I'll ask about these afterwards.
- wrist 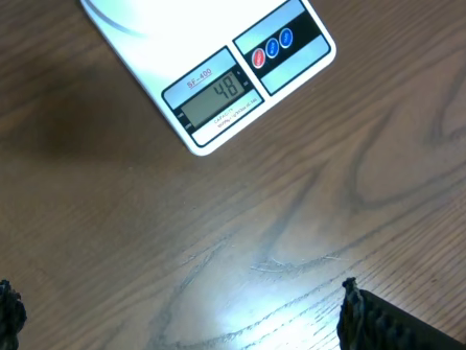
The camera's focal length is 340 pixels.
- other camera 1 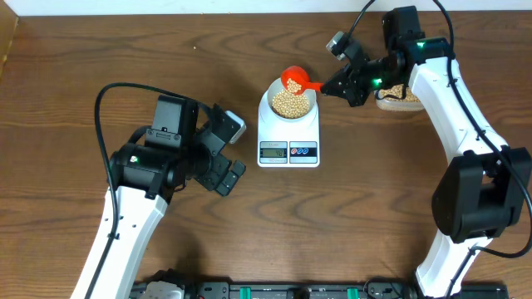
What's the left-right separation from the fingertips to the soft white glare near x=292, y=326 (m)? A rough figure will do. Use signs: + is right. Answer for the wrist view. +0.09
